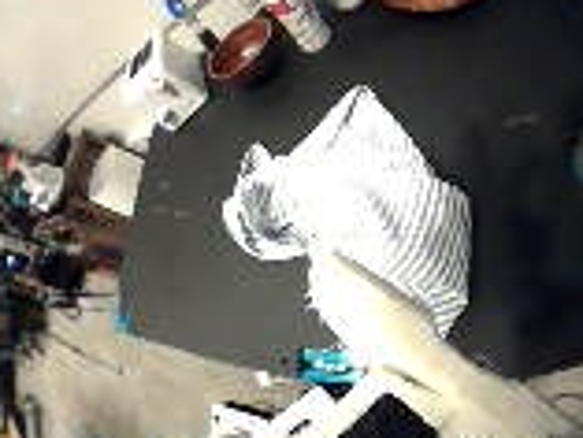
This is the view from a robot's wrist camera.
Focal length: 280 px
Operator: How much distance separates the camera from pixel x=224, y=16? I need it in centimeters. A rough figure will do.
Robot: 73
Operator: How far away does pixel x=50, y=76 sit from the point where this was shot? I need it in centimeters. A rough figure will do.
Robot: 87
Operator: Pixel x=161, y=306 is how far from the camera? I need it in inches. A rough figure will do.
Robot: 23
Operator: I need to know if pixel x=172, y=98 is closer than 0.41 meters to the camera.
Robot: no
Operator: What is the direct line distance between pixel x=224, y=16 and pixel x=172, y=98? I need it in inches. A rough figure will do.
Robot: 14
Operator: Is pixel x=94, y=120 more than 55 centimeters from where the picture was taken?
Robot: yes
